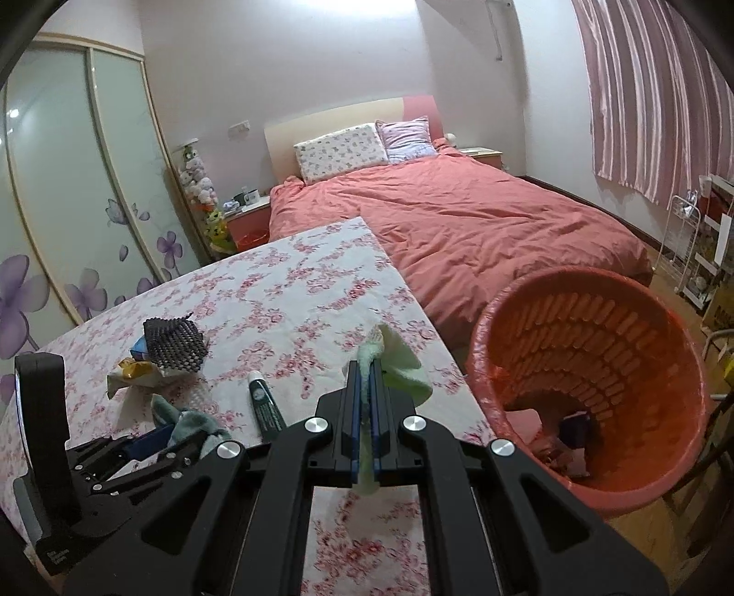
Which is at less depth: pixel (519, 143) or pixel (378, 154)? Pixel (378, 154), by the look of it.
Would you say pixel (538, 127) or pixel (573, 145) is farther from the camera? Pixel (538, 127), by depth.
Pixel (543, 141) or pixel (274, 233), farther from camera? I'd go with pixel (543, 141).
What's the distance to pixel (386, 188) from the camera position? About 148 cm.
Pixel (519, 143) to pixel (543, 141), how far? It's about 29 cm.
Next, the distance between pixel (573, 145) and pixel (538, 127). They're about 47 cm apart.
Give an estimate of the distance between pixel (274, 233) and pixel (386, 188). Close to 65 cm.
